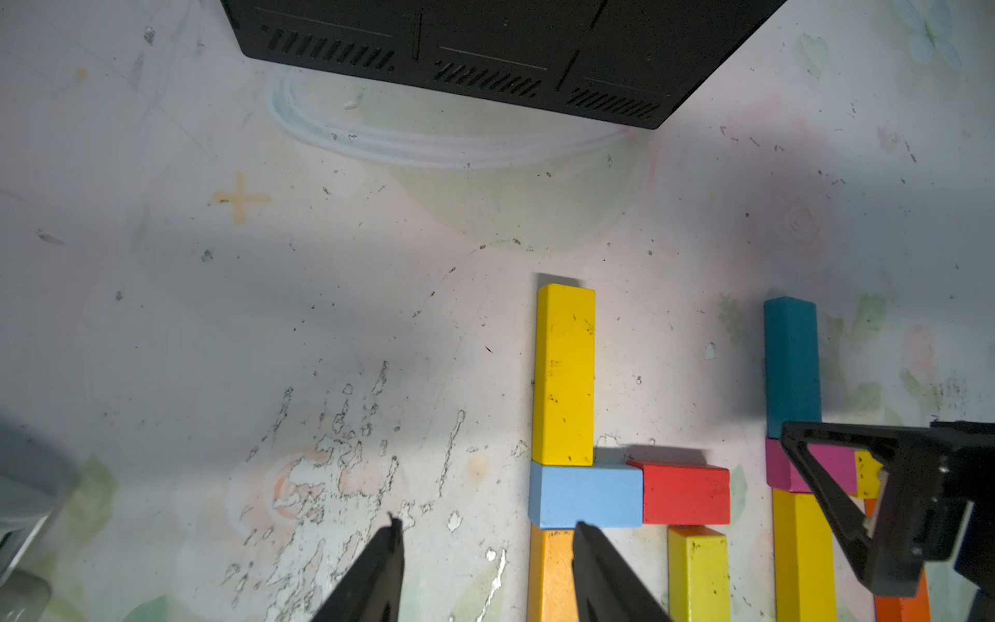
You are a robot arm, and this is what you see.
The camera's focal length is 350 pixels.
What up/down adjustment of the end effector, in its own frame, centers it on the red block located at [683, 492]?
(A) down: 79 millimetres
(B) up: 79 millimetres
(A)
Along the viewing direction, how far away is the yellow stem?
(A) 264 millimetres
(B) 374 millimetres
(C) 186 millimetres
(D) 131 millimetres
(C)
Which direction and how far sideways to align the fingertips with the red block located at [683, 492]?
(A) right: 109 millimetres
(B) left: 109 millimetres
(A)
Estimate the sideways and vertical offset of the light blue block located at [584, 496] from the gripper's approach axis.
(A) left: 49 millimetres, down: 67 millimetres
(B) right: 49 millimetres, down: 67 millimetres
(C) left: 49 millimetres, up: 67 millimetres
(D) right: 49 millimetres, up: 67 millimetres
(B)
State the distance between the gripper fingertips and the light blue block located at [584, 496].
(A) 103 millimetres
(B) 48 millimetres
(A)
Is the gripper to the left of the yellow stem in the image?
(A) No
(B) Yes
(B)
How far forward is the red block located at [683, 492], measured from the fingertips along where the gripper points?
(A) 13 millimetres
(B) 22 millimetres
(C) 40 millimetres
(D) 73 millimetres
(D)
